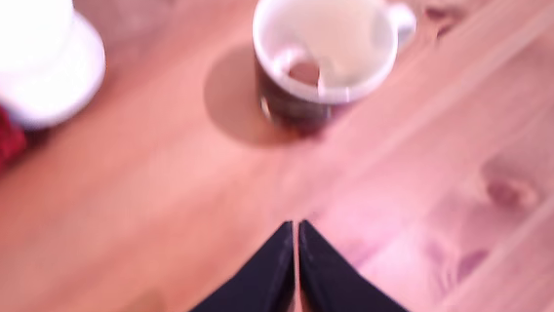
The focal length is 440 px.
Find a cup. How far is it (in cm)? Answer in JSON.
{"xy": [329, 36], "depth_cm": 29.0}
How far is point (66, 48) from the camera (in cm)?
25.7
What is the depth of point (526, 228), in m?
0.296
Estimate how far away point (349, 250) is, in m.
0.279
